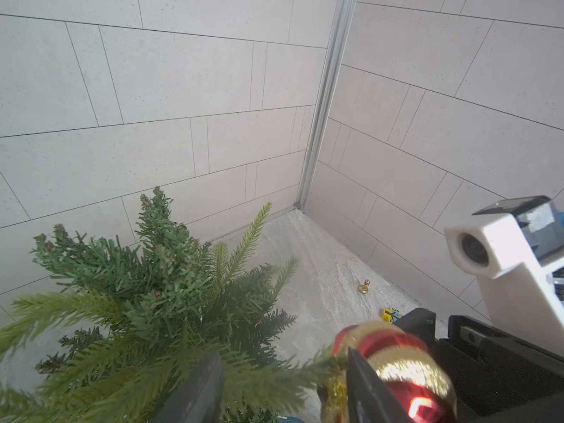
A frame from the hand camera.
The front-to-back separation from the surface at (561, 395) back to the surface at (84, 200) is 34.6 centimeters.
The Euclidean distance from the surface at (69, 154) to the surface at (439, 55) measures 73.5 centimeters.
Relative to the camera, the surface at (502, 165) sits at a depth of 48.6 centimeters.
The vector from the surface at (332, 196) to the surface at (84, 200) has a length of 66.3 centimeters.
Of the surface at (439, 55) and the surface at (69, 154), the lower depth value goes to the surface at (69, 154).
The camera sees the surface at (332, 196) at a depth of 82.3 centimeters.
Relative to the camera, the surface at (92, 86) sits at a depth of 37.2 centimeters.
